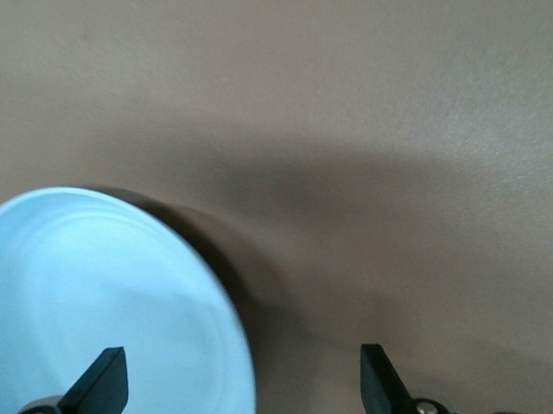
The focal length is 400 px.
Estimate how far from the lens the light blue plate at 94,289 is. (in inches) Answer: approx. 9.4 in
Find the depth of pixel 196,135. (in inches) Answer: approx. 8.3 in
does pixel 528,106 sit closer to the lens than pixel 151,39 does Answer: yes
